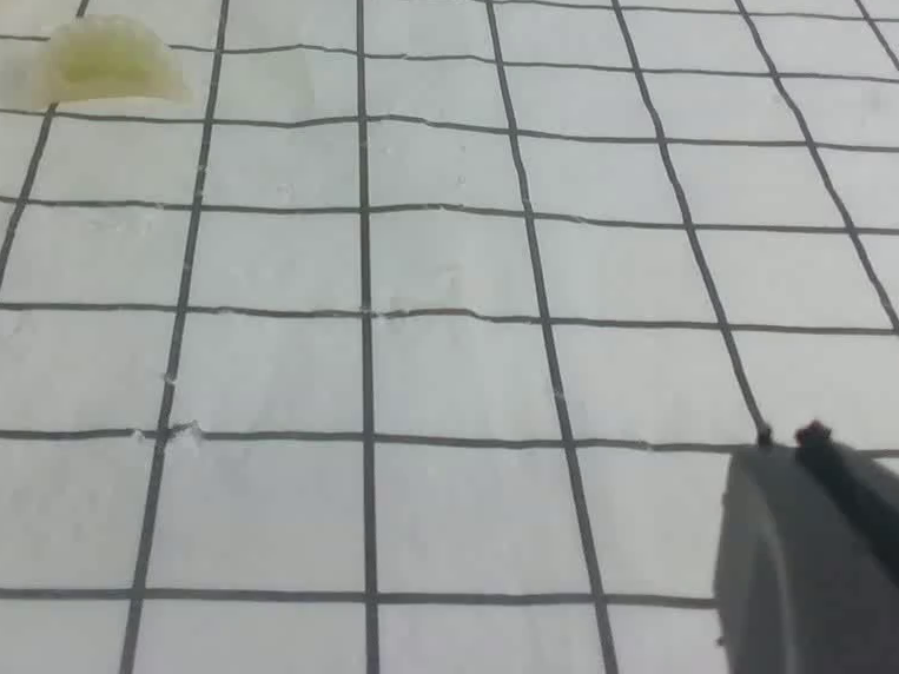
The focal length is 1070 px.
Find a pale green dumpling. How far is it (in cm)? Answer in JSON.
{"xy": [104, 61], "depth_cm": 35.3}
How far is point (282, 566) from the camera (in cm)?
22.9
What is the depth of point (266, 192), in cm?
31.4
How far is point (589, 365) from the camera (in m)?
0.274
